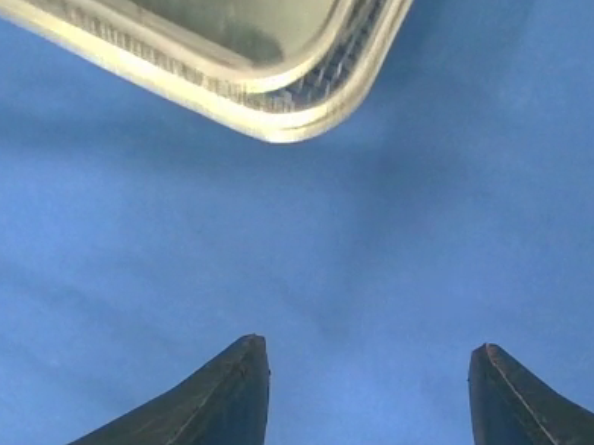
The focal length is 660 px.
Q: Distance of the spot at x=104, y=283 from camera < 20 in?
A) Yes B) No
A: A
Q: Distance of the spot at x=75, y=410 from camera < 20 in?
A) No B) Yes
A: B
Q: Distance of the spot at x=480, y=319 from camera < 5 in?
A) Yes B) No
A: B
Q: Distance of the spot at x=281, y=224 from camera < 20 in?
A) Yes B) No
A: A
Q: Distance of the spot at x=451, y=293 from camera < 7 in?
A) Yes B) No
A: B
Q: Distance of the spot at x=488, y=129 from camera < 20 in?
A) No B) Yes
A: B
